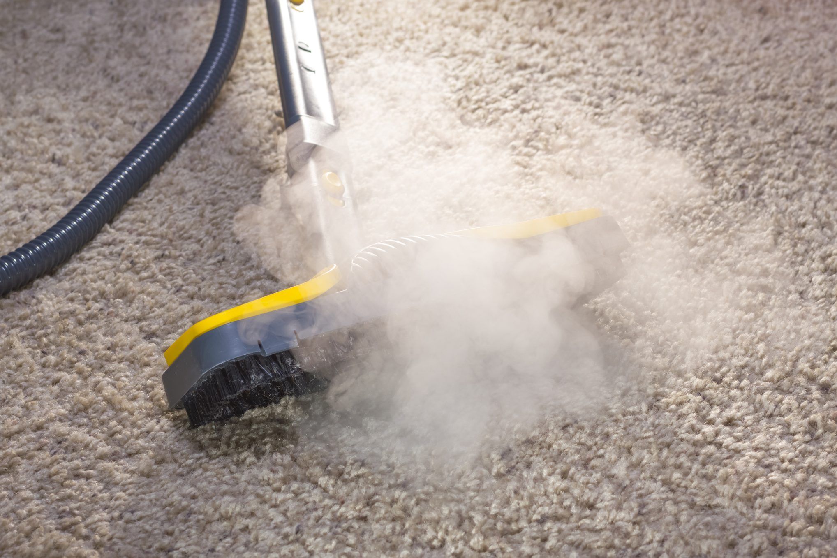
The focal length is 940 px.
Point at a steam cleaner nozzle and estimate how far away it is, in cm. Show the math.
Position in the image: (336, 309)
Opposite edges: (166, 383), (611, 219)
Size in the image = √((611 − 166)² + (383 − 219)²) = 474 px
Real size ≈ 28.0 cm
Distance = focal length × real size / size in the image = 940 × 28.0 / 474 = 55.5 cm
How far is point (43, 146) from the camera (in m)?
0.77
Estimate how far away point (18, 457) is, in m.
0.57
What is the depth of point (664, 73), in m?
0.80
